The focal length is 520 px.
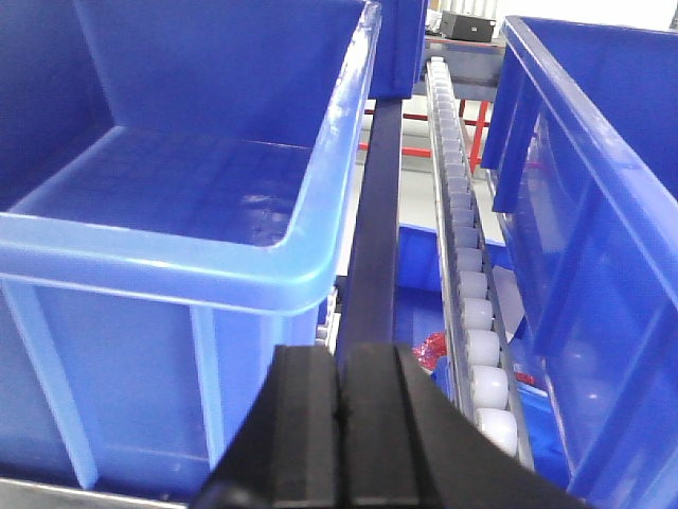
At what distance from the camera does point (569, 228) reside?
0.33 m

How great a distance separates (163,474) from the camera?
0.25 metres

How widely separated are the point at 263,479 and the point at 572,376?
291 millimetres

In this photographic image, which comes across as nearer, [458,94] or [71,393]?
[71,393]

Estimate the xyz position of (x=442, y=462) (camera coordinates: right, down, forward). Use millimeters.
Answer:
(14, 31, 73)

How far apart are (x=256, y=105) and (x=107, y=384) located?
17.45 inches

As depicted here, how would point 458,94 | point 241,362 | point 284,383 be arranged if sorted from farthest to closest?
point 458,94, point 241,362, point 284,383

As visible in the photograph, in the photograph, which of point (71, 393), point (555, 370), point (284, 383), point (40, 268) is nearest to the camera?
point (284, 383)

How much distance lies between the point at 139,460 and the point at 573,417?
238mm

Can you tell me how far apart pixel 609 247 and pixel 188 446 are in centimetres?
23.1

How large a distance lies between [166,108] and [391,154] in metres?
0.27

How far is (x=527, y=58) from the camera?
0.43m

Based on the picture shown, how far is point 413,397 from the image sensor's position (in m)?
0.09

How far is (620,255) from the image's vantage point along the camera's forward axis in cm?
26.5

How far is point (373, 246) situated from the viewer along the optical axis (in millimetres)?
455

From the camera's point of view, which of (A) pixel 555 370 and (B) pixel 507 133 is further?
(B) pixel 507 133

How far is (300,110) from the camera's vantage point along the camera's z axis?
1.974 feet

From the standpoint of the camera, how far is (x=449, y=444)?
7.7 cm

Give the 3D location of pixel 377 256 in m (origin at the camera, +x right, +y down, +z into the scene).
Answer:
(0.033, 0.016, 0.444)

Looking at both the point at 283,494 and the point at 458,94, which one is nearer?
the point at 283,494

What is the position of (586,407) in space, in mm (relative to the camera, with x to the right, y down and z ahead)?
(136, 94, 292)

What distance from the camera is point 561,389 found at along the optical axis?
0.33 m

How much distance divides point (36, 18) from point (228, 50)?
184mm
